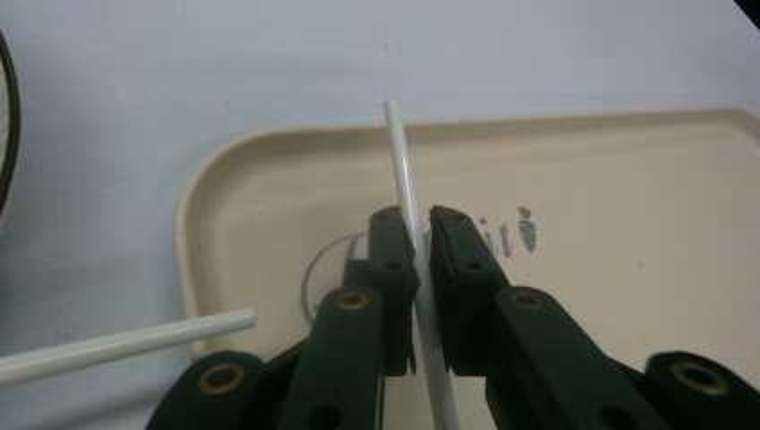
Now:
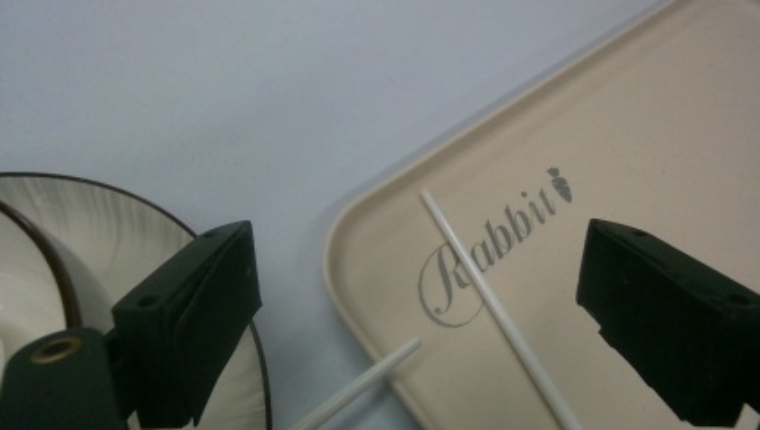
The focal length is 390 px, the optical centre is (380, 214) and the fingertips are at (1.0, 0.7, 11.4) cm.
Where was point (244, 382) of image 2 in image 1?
out of view
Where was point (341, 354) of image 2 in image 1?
[155, 309]
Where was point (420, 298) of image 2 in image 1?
[303, 283]
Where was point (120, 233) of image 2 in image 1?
out of view
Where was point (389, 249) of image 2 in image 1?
[293, 210]
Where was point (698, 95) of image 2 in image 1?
[697, 206]
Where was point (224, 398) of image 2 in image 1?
out of view
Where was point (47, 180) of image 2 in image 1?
out of view
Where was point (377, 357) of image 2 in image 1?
[191, 315]
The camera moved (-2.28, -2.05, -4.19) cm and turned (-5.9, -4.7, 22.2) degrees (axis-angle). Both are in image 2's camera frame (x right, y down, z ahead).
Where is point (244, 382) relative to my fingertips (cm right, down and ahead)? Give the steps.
Same point in image 1: out of view, so can't triangulate
Depth by eye: about 12.2 cm
Right of the camera = (x - centre x) * depth / focal length = (244 - 380) * 12.2 / 390 = -4.3 cm
Down from the camera = (y - centre y) * depth / focal length = (382 - 214) * 12.2 / 390 = 5.3 cm
Offset = (right, down, depth) - fingertips = (-4.3, 5.3, 12.2) - (1.0, 0.7, 11.4) = (-5.3, 4.6, 0.8) cm
Is that point where the fingertips would close? no
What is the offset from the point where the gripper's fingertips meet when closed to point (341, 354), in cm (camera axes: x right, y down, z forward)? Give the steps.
Same point in image 1: (155, 309)
Lens distortion: small
Corrected for the turn = (155, 309) rotated by (5.9, 4.7, -22.2) degrees = (242, 332)
Parallax in x = 242 - 341 = -99 px
Pixels from centre = 242 - 380 = -138 px
Depth = (focal length * move right - pixels from centre * move ahead) / parallax = (390 * (-2.28) - (-138) * (-4.19)) / (-99) = (-889.2 - 578.22) / (-99) = -1467.42 / (-99) = 14.8 cm
Right of the camera = (x - centre x) * depth / focal length = (341 - 380) * 14.8 / 390 = -1.5 cm
Down from the camera = (y - centre y) * depth / focal length = (354 - 214) * 14.8 / 390 = 5.3 cm
Offset = (right, down, depth) - fingertips = (-1.5, 5.3, 14.8) - (1.0, 0.7, 11.4) = (-2.5, 4.6, 3.4) cm
Is that point where the fingertips would close? no
